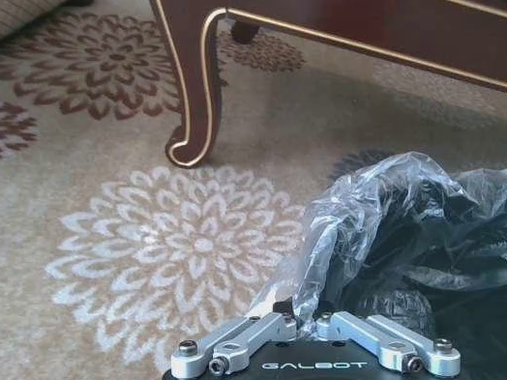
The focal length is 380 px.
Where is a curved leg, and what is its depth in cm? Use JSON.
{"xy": [240, 37], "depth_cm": 123.6}
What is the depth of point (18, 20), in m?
0.89
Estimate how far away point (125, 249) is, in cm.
59.9
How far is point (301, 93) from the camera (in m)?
1.09
